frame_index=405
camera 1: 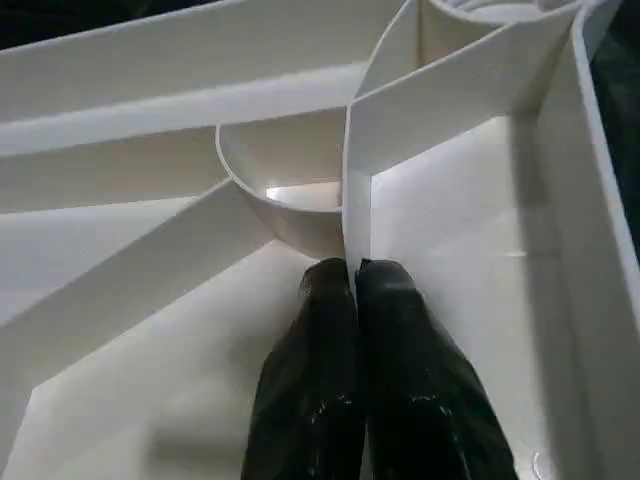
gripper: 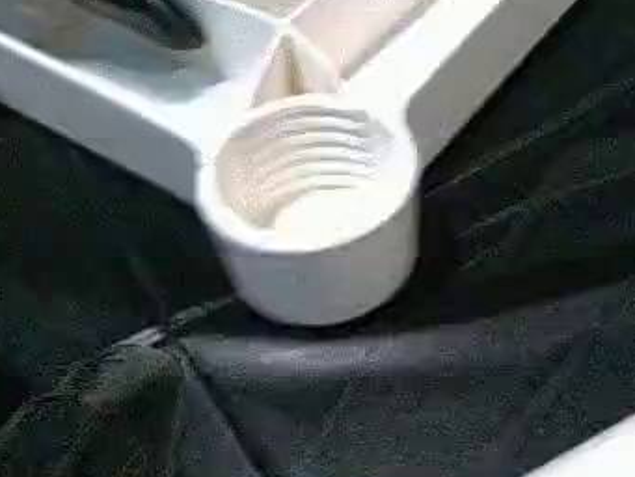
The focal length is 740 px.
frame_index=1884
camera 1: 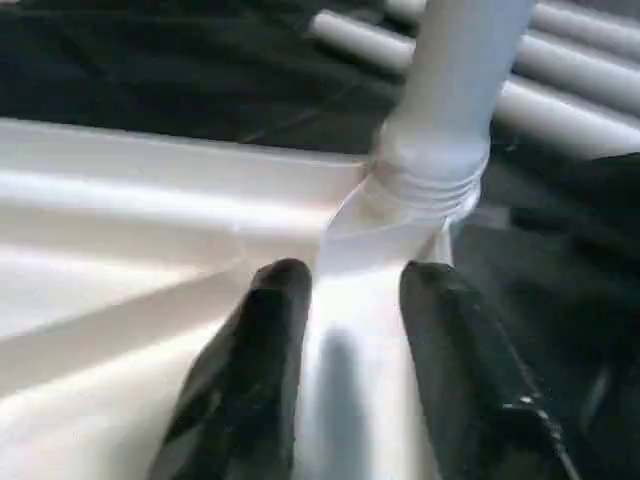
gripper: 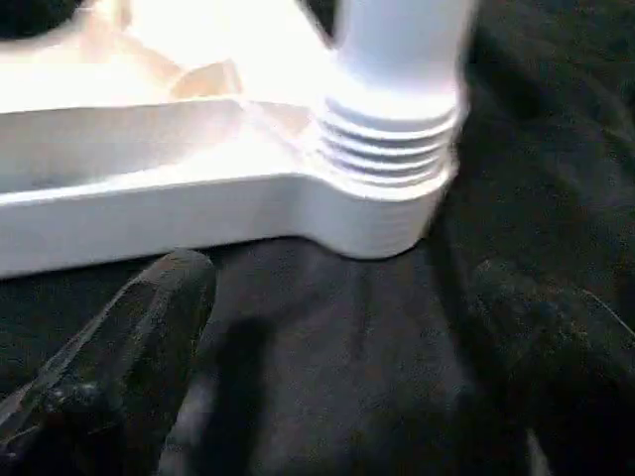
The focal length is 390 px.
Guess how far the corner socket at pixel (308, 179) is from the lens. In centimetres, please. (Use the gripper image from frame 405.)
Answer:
~21.9 cm
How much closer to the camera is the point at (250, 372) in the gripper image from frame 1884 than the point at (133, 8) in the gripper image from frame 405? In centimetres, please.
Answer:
12.7 cm
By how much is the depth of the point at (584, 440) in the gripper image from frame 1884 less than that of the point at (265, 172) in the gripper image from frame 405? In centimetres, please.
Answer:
14.8 cm
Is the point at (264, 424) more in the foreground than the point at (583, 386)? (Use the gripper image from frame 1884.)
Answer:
no
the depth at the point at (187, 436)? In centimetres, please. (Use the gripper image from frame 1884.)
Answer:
~12.2 cm
